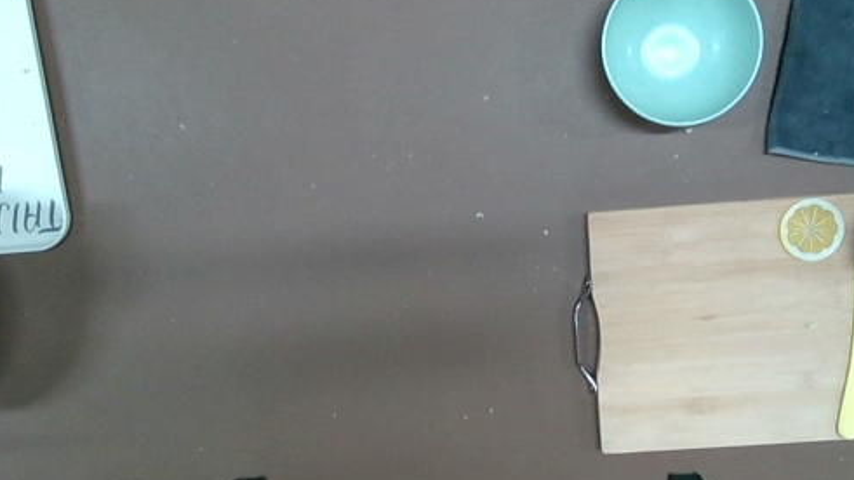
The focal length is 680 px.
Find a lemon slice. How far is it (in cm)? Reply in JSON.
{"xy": [811, 230], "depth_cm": 61.8}
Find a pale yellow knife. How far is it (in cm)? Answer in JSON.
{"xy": [849, 425], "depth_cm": 63.8}
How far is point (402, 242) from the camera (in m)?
0.64
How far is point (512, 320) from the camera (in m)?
0.65
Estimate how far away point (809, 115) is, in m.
0.61
